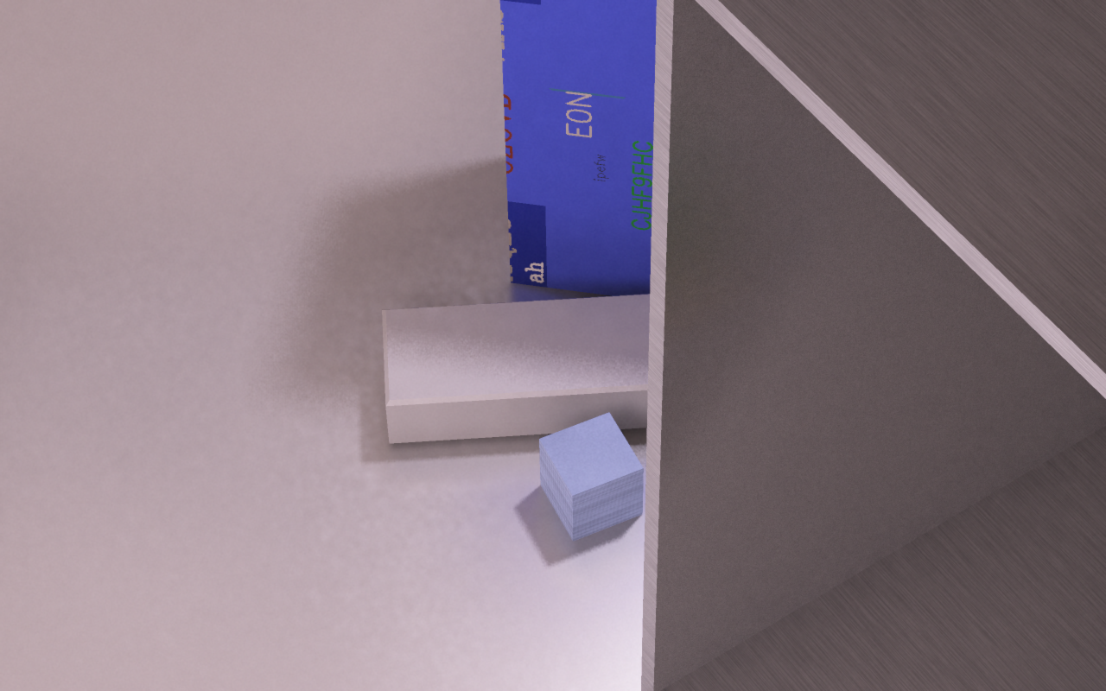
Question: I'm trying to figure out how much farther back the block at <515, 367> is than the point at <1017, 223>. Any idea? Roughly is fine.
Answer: Approx. 35 centimetres

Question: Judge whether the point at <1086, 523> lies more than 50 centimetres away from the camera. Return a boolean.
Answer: True

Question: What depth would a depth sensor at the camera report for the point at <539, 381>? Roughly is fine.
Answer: Approx. 91 centimetres

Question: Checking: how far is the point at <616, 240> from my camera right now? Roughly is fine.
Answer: Approx. 93 centimetres

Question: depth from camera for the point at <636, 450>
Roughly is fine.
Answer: Approx. 92 centimetres

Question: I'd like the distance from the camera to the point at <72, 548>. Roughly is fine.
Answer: Approx. 89 centimetres

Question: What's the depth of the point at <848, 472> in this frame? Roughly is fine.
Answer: Approx. 83 centimetres

